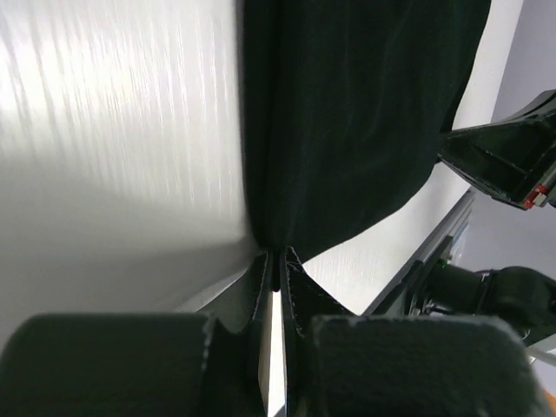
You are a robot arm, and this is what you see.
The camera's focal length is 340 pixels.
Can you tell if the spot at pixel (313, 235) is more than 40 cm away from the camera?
nope
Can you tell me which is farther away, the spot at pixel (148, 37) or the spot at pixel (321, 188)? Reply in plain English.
The spot at pixel (321, 188) sits farther back.
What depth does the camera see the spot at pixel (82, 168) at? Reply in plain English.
Close to 7.8 cm.
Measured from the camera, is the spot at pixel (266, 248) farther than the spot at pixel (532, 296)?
nope
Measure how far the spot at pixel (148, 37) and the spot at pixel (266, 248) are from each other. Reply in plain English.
Just about 8.8 cm.
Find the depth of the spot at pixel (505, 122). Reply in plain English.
Around 27.2 cm.
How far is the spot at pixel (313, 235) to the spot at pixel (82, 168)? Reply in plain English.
Estimated: 11.1 cm.
